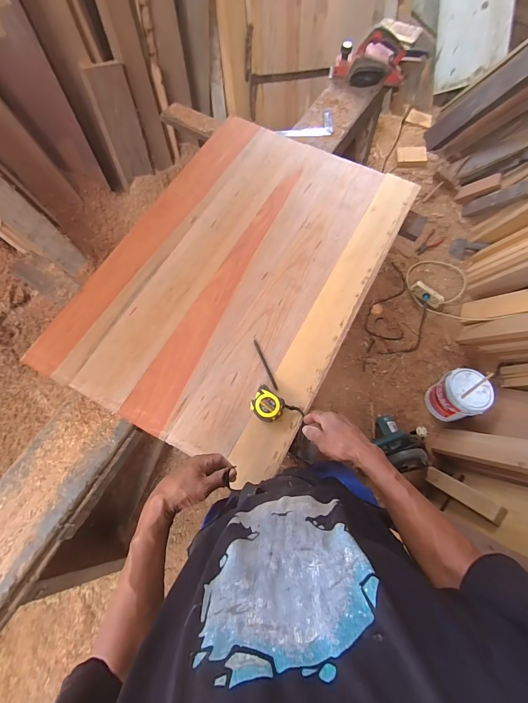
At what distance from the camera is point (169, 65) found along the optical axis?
119.1 centimetres

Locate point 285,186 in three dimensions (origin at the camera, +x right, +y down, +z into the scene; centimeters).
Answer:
(6.5, -50.3, 96.9)

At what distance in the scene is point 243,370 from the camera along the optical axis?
30.01 inches

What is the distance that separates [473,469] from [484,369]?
0.514m

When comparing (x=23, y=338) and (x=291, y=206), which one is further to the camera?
(x=23, y=338)

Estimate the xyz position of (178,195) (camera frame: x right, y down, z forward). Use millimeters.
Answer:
(-249, -453, 922)

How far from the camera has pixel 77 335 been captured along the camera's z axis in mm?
785

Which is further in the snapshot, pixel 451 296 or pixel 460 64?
pixel 460 64

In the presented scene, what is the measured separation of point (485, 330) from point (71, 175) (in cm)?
180.3

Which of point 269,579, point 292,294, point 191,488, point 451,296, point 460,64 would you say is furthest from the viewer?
point 460,64

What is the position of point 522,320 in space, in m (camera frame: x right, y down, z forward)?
(1.079, -0.129, 1.324)

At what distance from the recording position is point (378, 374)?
4.829 ft

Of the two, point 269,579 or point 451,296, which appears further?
point 451,296

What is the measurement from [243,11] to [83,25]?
62.6cm

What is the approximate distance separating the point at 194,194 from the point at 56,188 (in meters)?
0.542

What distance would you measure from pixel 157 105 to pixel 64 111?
0.342m

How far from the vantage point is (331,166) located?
0.994 meters

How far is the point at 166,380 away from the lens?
748 mm

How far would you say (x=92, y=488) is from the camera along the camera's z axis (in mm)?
730

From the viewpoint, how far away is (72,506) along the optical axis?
0.693 meters

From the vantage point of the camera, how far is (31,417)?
1161mm

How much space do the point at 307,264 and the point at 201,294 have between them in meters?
0.297

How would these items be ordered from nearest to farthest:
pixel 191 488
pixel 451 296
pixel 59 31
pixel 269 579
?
pixel 269 579, pixel 191 488, pixel 59 31, pixel 451 296
